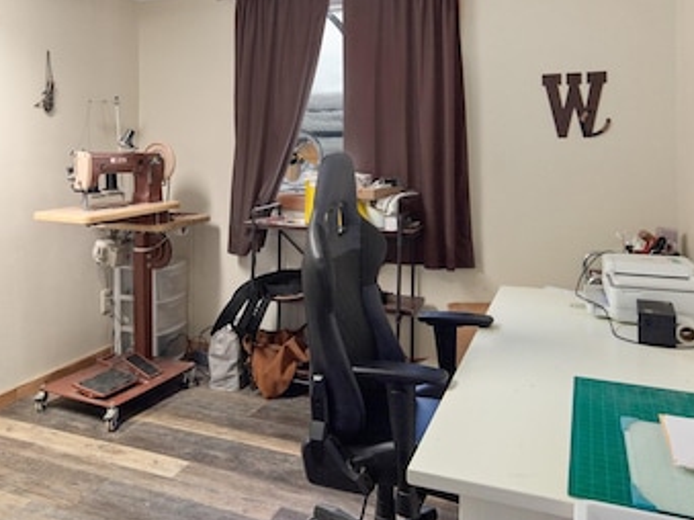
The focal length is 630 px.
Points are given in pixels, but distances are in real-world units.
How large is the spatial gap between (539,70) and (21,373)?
3292 mm

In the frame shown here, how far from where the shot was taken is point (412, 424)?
1.68 metres

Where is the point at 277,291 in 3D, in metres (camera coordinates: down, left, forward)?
(0.18, 0.42, 3.71)

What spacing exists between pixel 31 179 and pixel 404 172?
2.10m

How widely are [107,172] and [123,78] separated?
43.2 inches

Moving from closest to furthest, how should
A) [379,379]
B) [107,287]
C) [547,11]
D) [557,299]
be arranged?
[379,379] < [557,299] < [547,11] < [107,287]

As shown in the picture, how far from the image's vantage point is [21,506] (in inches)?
94.6

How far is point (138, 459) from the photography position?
2818 mm

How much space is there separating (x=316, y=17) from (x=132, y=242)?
1775 mm

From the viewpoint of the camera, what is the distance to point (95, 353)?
3973 mm

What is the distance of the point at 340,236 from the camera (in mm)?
1976

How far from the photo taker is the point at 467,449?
1282mm

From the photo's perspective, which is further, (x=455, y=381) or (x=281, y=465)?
(x=281, y=465)

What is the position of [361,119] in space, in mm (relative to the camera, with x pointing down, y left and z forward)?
(-815, -71, 3637)

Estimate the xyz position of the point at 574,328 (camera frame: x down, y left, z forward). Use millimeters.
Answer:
(231, -767, 2242)

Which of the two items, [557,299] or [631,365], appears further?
[557,299]

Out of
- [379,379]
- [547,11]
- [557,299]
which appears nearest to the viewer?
[379,379]

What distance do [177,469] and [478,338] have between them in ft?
4.87

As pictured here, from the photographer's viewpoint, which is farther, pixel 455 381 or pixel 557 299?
pixel 557 299

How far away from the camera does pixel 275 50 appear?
3.77m

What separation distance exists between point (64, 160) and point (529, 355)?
2.92 meters

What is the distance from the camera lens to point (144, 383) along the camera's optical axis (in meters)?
3.40

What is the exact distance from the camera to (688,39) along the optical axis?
287 centimetres
